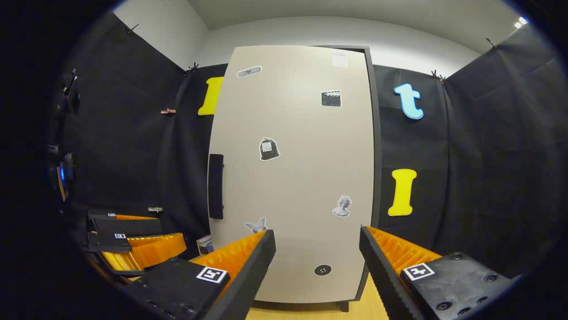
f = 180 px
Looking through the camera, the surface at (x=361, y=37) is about 113.4 cm away.
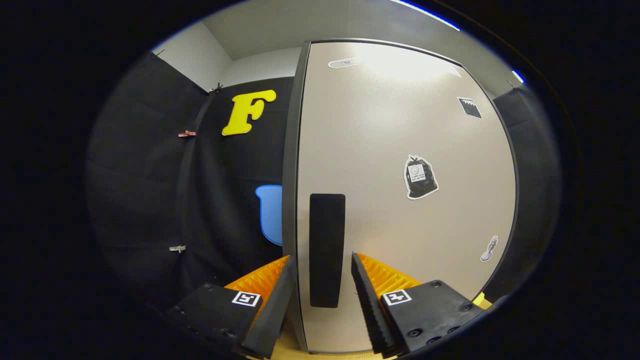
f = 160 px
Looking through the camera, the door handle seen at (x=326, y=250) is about 13.1 cm away.
